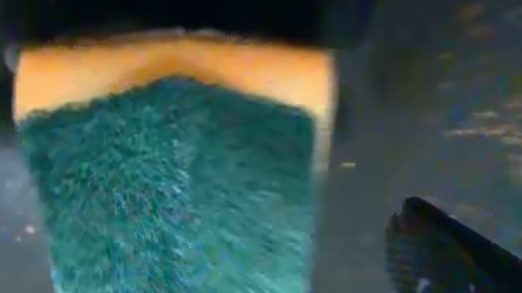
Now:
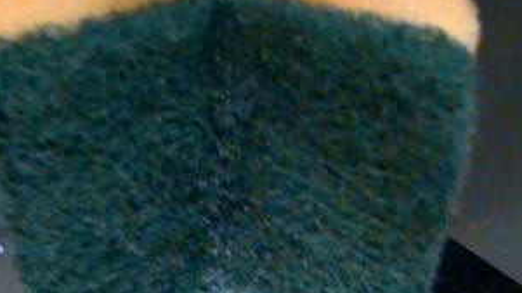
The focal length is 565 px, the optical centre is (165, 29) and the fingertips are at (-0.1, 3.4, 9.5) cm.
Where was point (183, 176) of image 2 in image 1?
[155, 196]
